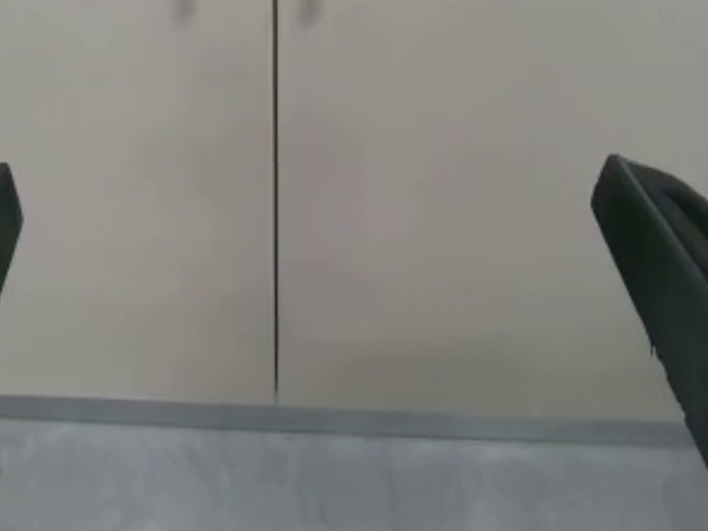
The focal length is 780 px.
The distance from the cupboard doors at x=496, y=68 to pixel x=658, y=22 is 103 mm.
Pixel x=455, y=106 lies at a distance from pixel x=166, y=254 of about 257 mm.
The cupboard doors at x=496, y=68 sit 528 mm from the camera.
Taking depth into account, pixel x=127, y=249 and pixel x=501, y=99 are 310 mm apart.
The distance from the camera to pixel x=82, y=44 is 498 mm.
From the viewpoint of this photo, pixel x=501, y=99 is 544 mm away.
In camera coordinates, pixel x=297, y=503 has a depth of 796 mm.
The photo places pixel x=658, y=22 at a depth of 513 mm.
